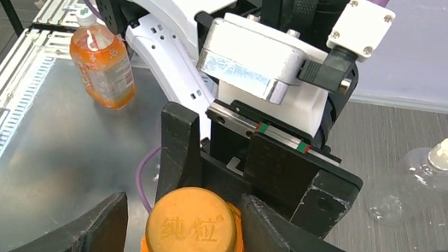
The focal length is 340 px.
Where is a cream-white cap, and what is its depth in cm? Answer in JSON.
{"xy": [445, 152], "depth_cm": 40.5}
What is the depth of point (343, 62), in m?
0.13
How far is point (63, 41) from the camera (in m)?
0.81
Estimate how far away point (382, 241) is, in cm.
53.5
